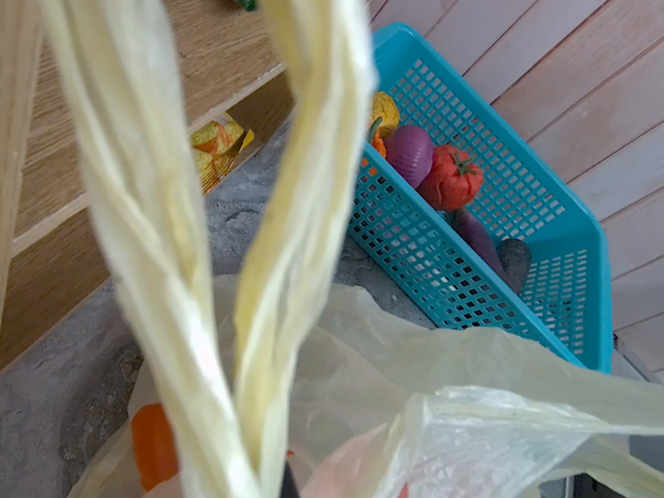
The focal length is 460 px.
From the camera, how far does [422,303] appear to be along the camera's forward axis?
497 mm

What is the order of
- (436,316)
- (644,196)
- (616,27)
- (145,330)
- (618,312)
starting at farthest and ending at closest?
(618,312) → (644,196) → (616,27) → (436,316) → (145,330)

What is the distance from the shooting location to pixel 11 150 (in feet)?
0.30

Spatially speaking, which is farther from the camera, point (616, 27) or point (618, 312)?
point (618, 312)

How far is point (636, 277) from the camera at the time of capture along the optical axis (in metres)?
0.69

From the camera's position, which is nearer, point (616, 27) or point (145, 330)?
point (145, 330)

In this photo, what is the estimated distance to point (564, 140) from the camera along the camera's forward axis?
0.63 metres

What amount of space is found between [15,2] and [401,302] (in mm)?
453

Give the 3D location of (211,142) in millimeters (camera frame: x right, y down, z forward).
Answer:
(-103, -83, 369)

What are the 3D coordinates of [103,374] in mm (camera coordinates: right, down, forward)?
(-151, 77, 284)

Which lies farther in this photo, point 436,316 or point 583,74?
point 583,74

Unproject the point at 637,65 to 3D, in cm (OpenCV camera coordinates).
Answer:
(33.3, -19.4, 56.1)

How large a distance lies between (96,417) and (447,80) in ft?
1.68

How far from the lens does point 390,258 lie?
47.8cm

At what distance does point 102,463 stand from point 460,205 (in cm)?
46.5

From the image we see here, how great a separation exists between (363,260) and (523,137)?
0.31m

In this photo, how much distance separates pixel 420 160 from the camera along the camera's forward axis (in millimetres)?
518

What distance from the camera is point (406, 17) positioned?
0.61 meters

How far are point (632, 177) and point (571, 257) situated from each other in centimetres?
13.2

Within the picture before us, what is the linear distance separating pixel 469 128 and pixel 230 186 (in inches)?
13.07

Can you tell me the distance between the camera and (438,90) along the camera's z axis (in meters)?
0.59

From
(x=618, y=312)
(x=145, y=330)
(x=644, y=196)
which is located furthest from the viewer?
(x=618, y=312)

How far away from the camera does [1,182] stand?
0.10 m
